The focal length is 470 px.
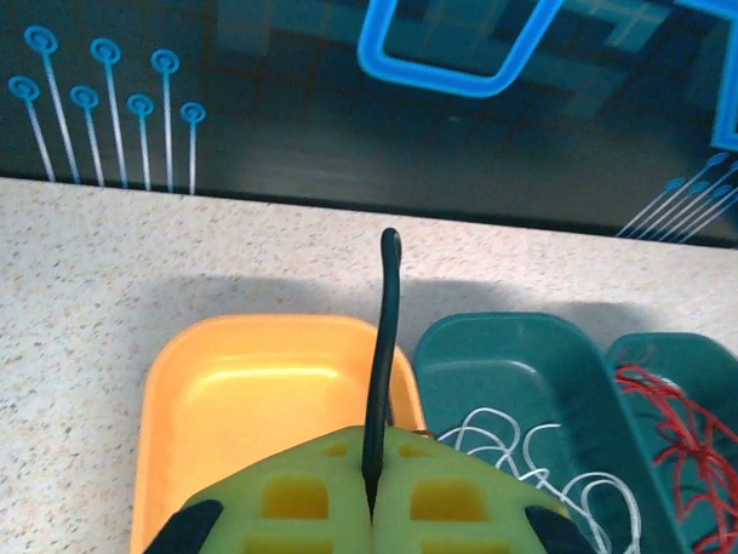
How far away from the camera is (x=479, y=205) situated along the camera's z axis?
50.2 centimetres

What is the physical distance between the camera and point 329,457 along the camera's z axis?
0.252 feet

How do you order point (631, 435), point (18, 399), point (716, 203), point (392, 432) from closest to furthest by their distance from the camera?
1. point (392, 432)
2. point (18, 399)
3. point (631, 435)
4. point (716, 203)

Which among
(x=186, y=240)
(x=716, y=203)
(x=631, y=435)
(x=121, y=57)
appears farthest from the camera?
(x=716, y=203)

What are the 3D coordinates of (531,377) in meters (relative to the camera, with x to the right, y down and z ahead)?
(0.142, 0.088, 0.413)

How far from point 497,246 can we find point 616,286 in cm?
14.9

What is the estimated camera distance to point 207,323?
289mm

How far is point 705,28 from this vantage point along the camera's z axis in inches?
14.37

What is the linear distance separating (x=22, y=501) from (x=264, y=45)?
321 mm

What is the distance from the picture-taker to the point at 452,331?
358 millimetres

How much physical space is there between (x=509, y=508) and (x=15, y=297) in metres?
0.376

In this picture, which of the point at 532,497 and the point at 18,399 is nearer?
the point at 532,497

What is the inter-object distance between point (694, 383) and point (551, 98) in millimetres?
302

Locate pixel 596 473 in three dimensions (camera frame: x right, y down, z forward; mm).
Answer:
(174, 150, 357)

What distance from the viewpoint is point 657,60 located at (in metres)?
0.382

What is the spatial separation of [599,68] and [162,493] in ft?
1.443

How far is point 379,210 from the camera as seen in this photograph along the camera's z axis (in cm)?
48.2

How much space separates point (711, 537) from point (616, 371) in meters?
0.146

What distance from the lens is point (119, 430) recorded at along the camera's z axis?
30.1 centimetres

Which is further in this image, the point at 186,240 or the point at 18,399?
the point at 186,240

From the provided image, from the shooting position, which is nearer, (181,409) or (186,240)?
(181,409)

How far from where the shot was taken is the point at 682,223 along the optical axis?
23.19 inches

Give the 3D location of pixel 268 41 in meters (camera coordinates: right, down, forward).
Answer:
(-0.069, -0.161, 0.322)
